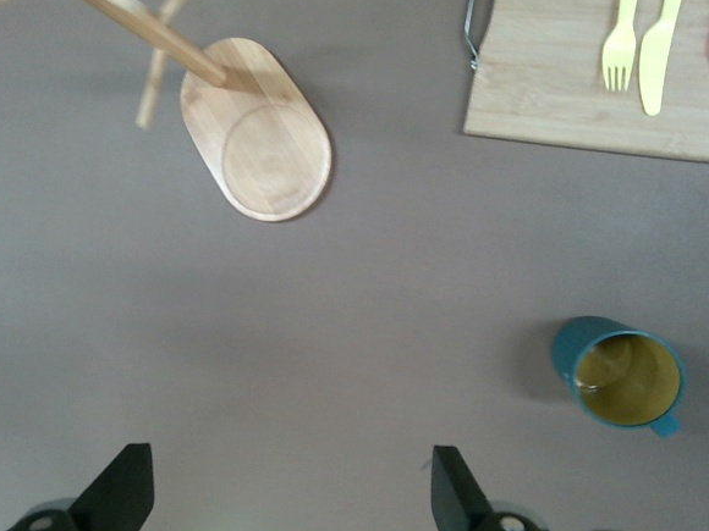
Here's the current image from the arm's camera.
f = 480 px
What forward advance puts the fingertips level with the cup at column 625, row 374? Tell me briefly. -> Around 29.2 cm forward.
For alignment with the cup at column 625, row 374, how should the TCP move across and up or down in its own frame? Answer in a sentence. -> It's 30.6 cm to the right and 4.2 cm down in the gripper's frame.
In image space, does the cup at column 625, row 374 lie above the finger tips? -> Yes.
